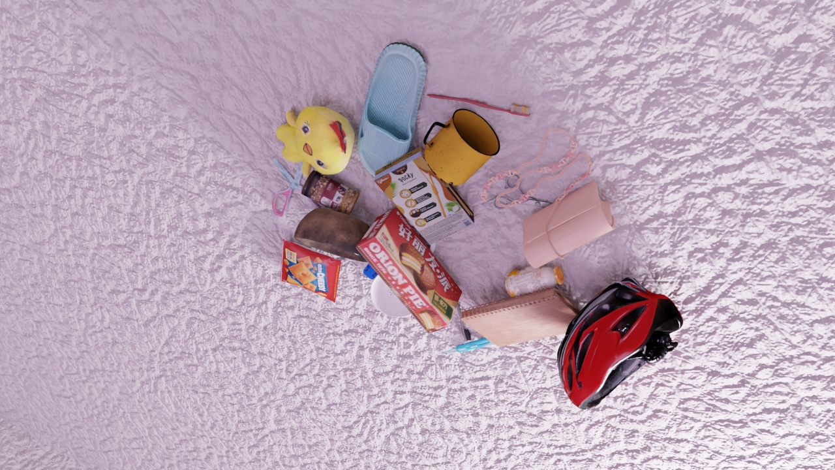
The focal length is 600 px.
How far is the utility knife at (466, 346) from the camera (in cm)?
135.6
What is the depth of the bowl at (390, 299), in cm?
129.1
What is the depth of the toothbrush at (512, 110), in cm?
102.9
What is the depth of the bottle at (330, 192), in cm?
121.1
